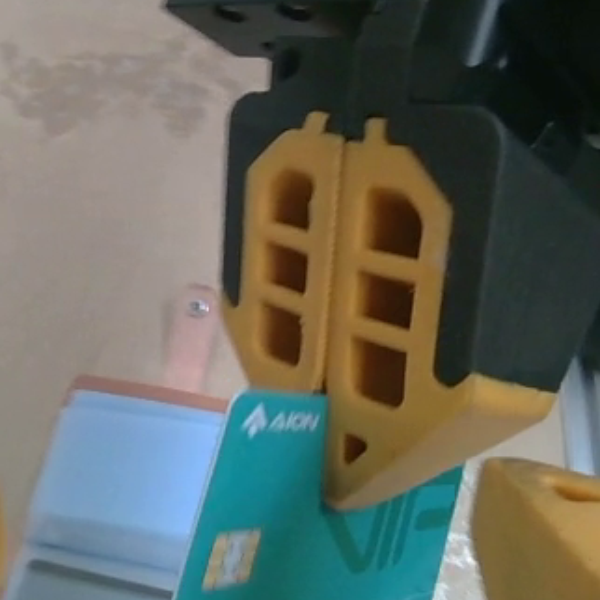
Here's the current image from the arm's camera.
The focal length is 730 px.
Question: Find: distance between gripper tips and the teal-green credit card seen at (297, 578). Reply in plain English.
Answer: My estimate: 0.040m.

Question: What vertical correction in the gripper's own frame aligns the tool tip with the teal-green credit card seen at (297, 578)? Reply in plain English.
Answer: Shift 0.035m down.

